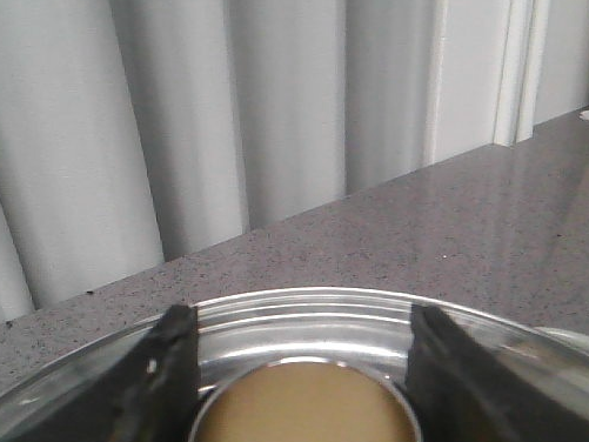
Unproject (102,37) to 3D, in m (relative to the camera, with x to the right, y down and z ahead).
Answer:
(-0.142, -0.136, 0.431)

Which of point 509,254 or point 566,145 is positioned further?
point 566,145

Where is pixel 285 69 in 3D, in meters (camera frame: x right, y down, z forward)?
(-0.009, -0.149, 0.570)

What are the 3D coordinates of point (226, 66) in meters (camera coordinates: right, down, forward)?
(-0.059, -0.135, 0.505)

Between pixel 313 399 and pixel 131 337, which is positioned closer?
pixel 313 399

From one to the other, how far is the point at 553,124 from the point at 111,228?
26.64 inches

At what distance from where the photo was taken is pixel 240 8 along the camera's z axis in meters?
0.525

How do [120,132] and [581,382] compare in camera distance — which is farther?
[120,132]

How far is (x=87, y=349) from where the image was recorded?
8.43 inches

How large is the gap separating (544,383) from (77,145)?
1.258 feet

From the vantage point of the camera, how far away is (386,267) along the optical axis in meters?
0.519

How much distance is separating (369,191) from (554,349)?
1.591ft

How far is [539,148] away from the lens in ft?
2.536

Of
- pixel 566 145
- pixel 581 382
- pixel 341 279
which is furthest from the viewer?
pixel 566 145

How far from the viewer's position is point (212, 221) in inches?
22.32

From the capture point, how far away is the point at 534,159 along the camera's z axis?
0.738 meters

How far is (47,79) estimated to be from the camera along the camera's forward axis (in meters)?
0.427

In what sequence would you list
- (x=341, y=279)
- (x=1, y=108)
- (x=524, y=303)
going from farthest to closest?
(x=341, y=279) → (x=524, y=303) → (x=1, y=108)

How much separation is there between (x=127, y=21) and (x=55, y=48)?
71 millimetres

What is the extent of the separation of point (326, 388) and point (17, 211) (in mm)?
435

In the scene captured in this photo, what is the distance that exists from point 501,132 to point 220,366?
0.688m

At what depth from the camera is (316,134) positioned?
61.7 centimetres

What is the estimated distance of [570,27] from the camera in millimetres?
838
